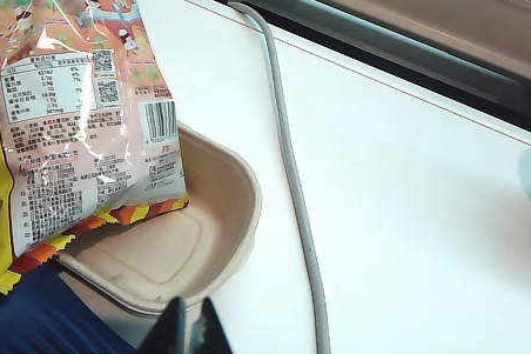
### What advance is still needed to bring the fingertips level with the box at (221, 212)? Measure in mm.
196 millimetres along the approach axis.

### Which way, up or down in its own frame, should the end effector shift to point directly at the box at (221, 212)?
It's down.

